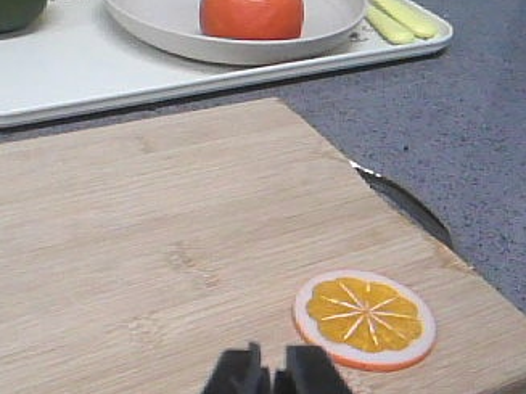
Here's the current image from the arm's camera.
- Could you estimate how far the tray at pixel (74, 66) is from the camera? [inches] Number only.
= 20.4
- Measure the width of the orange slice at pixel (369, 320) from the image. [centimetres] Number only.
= 5.8
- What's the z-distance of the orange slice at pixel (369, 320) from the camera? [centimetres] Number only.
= 31.7
